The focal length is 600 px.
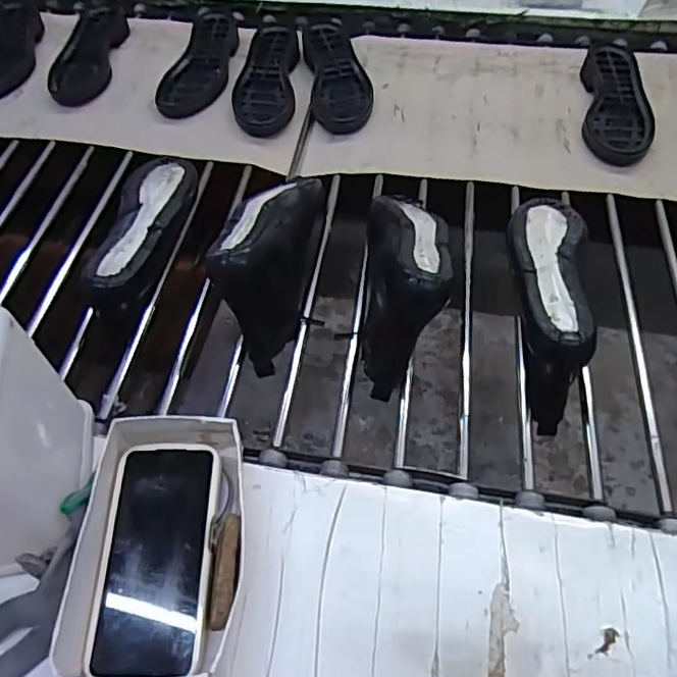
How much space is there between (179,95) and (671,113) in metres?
0.714

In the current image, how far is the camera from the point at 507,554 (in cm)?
46.7

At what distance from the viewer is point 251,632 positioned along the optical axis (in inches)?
17.32

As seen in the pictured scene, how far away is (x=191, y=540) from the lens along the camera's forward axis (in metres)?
0.452

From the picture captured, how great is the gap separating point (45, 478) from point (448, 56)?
2.837ft

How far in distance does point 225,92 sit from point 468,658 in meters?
0.822

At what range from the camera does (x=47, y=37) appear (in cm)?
105.7

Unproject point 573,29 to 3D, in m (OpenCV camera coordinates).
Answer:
(0.388, -0.510, 0.994)

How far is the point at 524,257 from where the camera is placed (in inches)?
24.41

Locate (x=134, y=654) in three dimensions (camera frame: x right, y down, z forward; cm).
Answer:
(-14.3, 22.1, 42.2)

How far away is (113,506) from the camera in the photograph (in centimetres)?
46.8

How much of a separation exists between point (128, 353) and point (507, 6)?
2.796 feet

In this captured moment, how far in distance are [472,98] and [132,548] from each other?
76.7 centimetres

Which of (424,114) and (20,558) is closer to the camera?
(20,558)

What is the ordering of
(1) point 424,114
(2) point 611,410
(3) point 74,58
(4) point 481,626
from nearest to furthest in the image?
(4) point 481,626 < (2) point 611,410 < (1) point 424,114 < (3) point 74,58

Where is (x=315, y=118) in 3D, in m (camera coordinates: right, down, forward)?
(-0.034, -0.322, 0.884)

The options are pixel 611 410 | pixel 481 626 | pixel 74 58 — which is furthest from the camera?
pixel 74 58

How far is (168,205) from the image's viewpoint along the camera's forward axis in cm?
69.6

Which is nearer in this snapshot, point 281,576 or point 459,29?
point 281,576

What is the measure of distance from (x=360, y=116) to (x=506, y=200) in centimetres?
25.8

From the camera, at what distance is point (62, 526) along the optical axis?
1.492ft

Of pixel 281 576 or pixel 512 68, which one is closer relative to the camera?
pixel 281 576

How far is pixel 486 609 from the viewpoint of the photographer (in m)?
0.444
